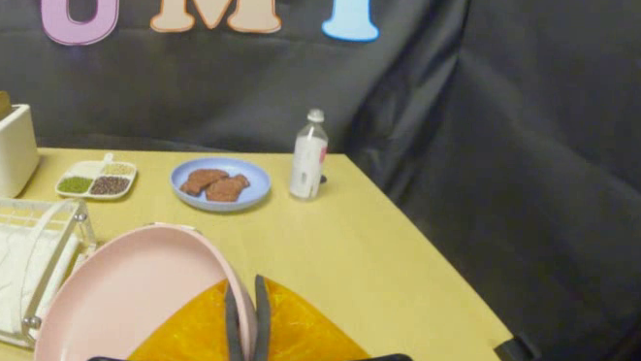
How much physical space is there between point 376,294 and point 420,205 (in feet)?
2.48

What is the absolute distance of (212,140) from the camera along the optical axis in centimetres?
88.1

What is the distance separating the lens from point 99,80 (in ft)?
2.27

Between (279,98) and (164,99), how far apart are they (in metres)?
0.33

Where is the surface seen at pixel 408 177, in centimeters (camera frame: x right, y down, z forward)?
(32.6, -1.0, 113.8)

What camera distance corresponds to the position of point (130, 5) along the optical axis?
622 mm

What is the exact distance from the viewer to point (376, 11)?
828mm

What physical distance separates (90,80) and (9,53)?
1.093 ft

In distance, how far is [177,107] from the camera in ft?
2.65

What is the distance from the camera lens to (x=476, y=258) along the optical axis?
0.94m

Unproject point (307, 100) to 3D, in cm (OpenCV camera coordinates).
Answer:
(-3.1, -26.2, 88.7)

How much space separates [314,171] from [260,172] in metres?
0.13

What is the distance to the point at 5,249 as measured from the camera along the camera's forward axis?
0.942 ft

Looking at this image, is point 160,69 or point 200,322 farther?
point 160,69

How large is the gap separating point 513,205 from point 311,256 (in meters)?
0.69

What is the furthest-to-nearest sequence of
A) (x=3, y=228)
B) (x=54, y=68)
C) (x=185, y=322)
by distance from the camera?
(x=54, y=68), (x=3, y=228), (x=185, y=322)

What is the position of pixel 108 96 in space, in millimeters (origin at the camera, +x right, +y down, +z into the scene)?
(-594, -272, 726)

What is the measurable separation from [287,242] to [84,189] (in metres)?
0.42

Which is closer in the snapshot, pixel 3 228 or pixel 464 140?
pixel 3 228

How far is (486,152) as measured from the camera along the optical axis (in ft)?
2.97

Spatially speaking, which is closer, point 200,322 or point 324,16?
point 200,322

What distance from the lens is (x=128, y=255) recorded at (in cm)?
19.9

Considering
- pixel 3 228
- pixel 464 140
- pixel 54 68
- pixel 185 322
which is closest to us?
pixel 185 322
